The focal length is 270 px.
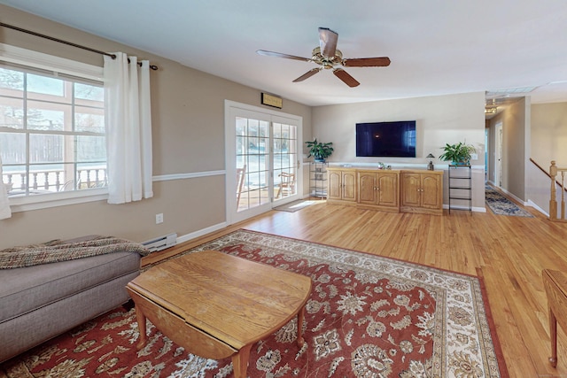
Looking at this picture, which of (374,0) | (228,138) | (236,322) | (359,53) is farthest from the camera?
(228,138)

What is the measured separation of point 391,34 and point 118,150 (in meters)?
3.03

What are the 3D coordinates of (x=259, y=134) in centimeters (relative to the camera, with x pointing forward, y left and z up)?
(519, 47, 105)

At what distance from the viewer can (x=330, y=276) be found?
2.68m

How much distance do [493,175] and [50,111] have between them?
11159 mm

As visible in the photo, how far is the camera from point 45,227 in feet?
8.12

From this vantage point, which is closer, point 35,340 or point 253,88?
point 35,340

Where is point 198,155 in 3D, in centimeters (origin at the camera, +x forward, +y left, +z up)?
(395, 124, 49)

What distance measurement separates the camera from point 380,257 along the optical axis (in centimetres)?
313

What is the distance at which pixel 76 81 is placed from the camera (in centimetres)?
264

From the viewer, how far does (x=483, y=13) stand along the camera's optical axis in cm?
228

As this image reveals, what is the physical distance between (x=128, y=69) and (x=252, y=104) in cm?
231

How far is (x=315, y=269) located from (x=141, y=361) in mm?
1712

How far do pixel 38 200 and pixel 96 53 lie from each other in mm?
1542

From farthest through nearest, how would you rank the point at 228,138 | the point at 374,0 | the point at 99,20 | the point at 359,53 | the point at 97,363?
the point at 228,138 → the point at 359,53 → the point at 99,20 → the point at 374,0 → the point at 97,363

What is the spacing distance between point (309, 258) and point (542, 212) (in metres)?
5.20

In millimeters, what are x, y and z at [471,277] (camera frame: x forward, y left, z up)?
(2609, -1818, -856)

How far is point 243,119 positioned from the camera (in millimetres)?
4793

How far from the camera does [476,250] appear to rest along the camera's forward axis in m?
3.35

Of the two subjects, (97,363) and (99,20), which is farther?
(99,20)

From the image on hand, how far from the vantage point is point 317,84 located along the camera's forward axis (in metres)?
4.67

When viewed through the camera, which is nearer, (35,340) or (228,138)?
(35,340)

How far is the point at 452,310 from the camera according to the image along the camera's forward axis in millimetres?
2090
